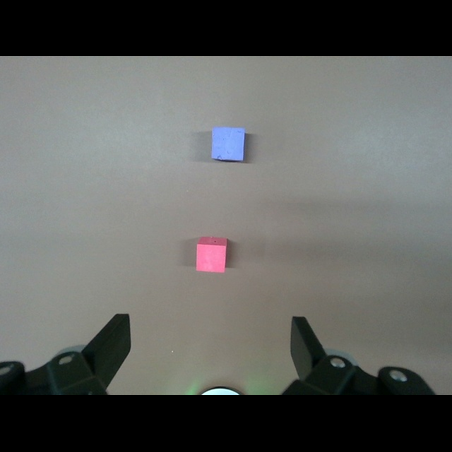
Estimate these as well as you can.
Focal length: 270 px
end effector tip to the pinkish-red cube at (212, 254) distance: 40.4 cm.
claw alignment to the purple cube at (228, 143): Right: 1.0 cm and up: 19.1 cm.
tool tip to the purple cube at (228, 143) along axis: 37.3 cm.
